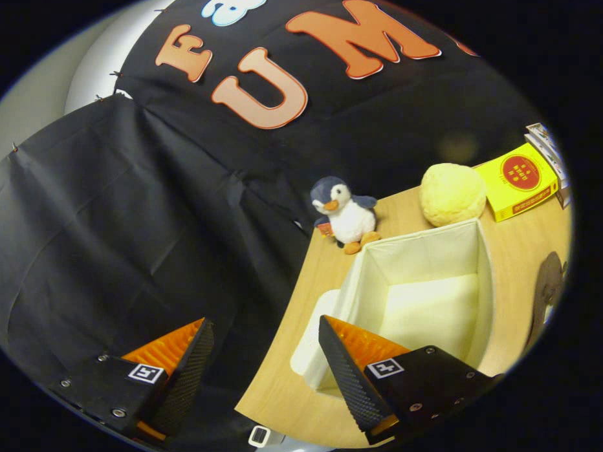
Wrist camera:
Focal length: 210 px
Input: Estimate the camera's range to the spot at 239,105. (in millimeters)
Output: 613
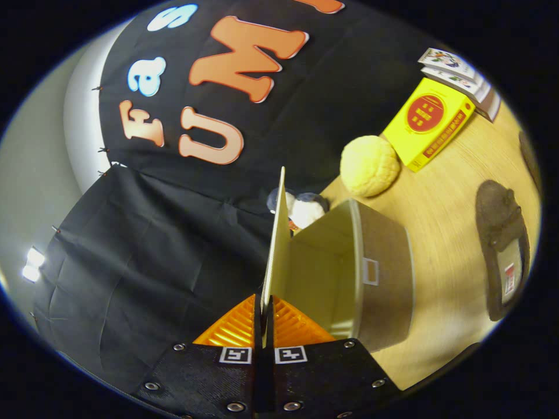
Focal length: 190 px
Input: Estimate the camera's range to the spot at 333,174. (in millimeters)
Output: 805
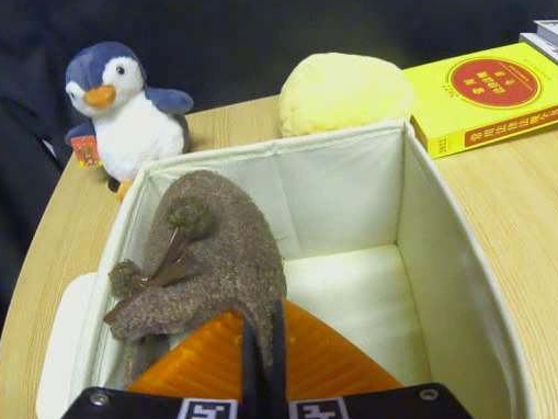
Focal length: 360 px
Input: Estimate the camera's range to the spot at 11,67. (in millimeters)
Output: 561
